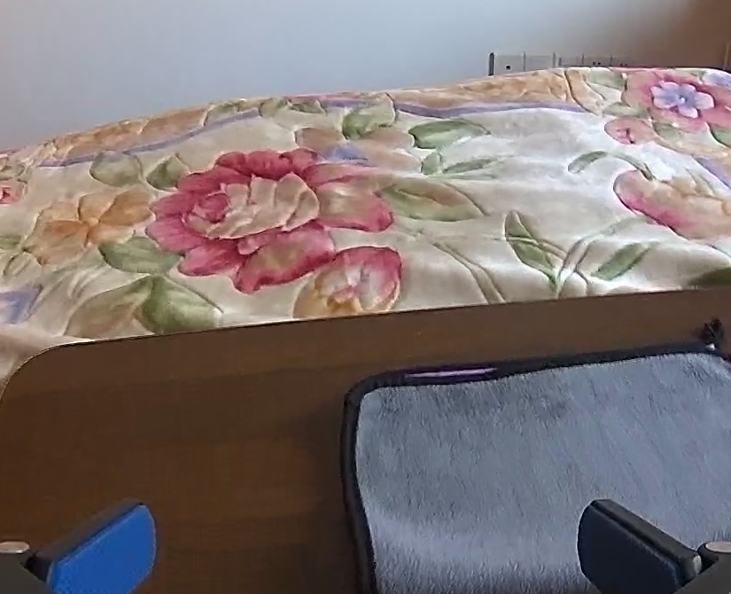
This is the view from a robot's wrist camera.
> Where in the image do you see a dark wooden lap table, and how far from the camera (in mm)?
(186,432), 422 millimetres
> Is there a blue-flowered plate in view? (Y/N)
N
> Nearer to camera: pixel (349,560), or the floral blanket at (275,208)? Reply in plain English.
Pixel (349,560) is closer.
